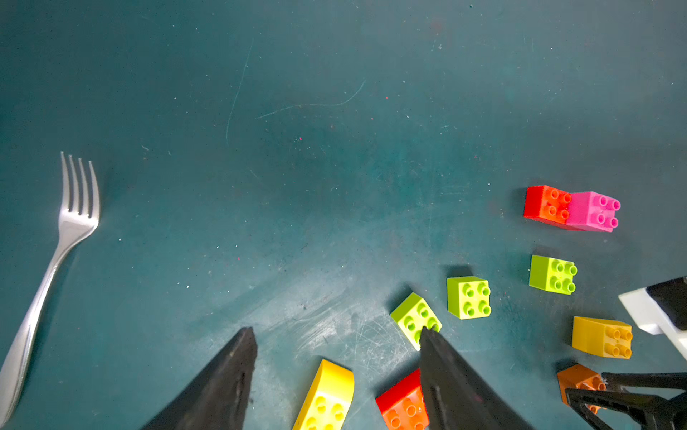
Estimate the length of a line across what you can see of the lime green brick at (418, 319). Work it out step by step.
Actual span ≈ 3.1 cm
Opposite edges: (402, 331), (431, 310)
Span in pixels = √((431 − 402)² + (331 − 310)²) = 36 px
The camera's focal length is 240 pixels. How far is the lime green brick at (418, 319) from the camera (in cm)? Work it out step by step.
Depth = focal length × actual span / span in pixels = 240 × 3.1 / 36 = 20.7 cm
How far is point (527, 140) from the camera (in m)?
0.26
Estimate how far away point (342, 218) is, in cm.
22.5
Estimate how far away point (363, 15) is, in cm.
23.6
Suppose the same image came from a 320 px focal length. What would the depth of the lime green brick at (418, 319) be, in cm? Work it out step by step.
Depth = focal length × actual span / span in pixels = 320 × 3.1 / 36 = 27.6 cm
